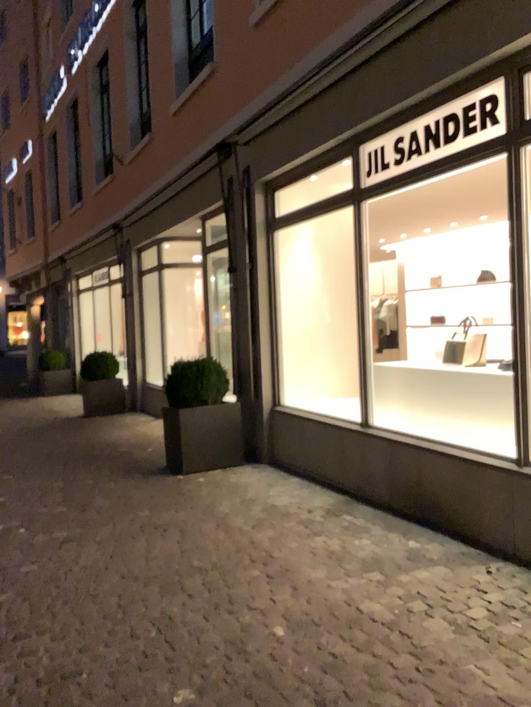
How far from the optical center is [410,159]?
449 cm

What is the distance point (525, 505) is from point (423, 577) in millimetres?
654

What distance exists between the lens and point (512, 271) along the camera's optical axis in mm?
3594

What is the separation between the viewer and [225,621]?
309cm

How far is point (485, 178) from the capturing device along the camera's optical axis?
13.9 ft

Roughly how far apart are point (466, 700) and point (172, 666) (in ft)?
3.54

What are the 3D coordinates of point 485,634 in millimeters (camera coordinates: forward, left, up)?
(2803, -866, -1103)

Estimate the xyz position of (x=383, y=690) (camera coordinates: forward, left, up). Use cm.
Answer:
(246, -41, -116)

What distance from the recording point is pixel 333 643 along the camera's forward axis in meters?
2.81

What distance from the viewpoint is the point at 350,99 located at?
4803 mm

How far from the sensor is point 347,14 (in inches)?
184

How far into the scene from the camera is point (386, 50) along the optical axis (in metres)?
4.33

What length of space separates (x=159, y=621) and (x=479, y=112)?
305 cm

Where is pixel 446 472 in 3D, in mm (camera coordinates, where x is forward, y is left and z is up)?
(4205, -1074, -706)

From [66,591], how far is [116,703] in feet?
3.97

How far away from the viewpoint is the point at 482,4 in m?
3.48

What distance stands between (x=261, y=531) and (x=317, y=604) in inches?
46.8
